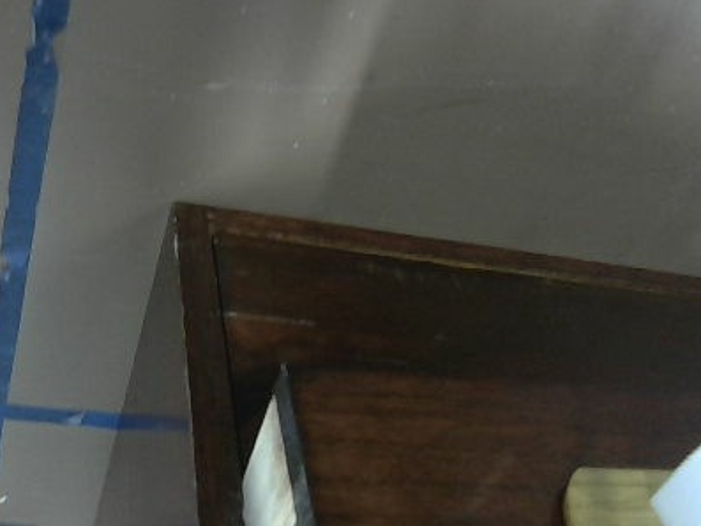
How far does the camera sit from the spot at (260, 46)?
0.250 meters
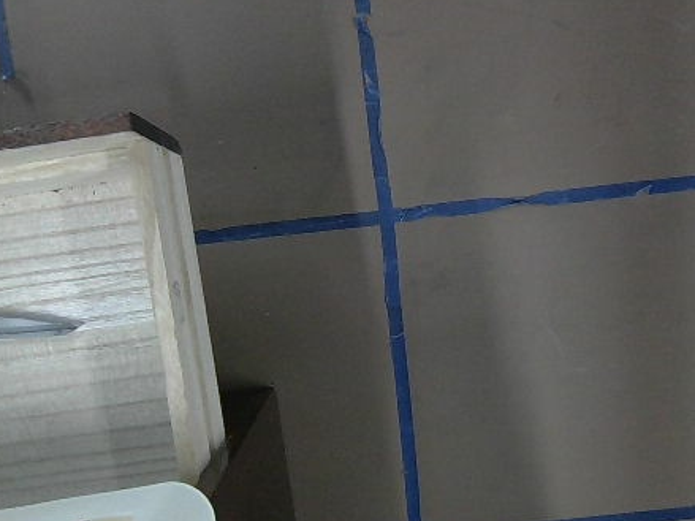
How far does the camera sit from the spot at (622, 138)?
0.506 meters
